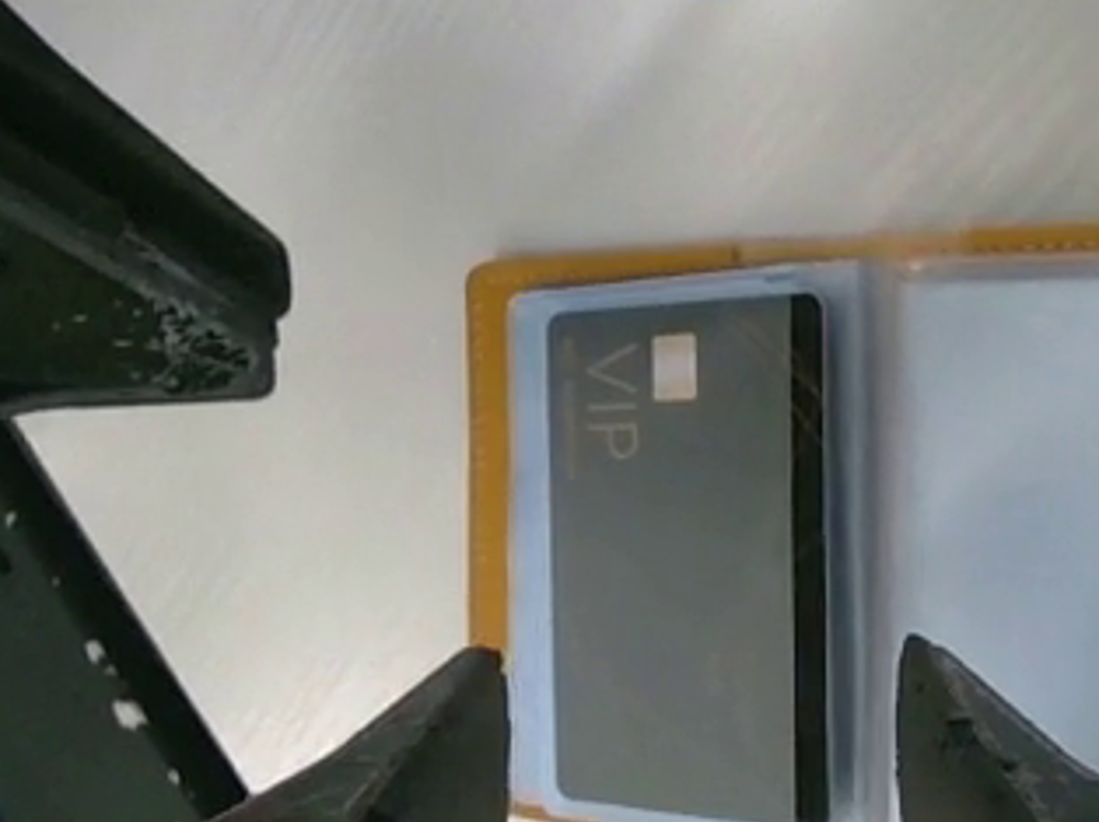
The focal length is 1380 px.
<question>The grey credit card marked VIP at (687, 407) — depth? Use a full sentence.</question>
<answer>The grey credit card marked VIP at (687, 407) appears at a camera distance of 0.228 m.</answer>
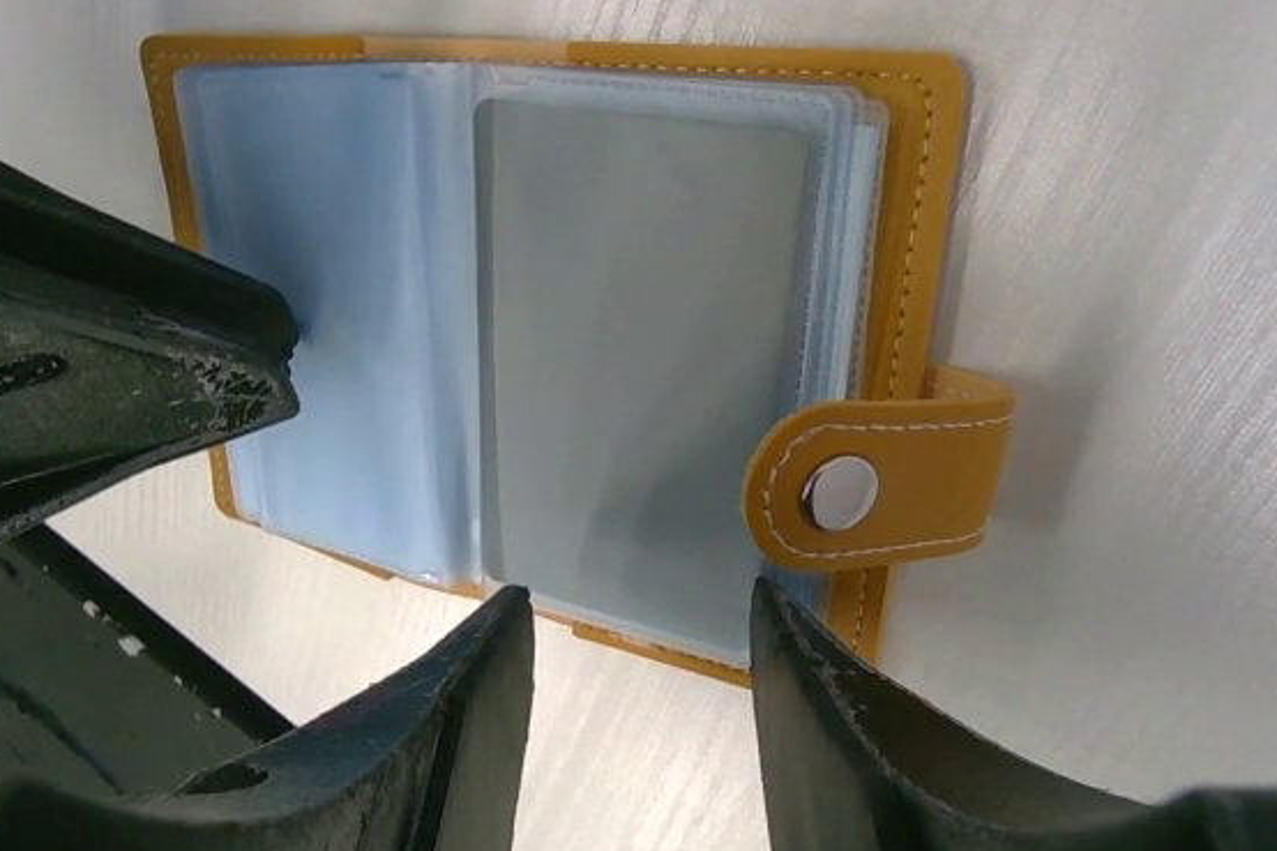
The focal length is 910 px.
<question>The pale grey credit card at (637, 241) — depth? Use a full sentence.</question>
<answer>The pale grey credit card at (637, 241) appears at a camera distance of 0.138 m.</answer>
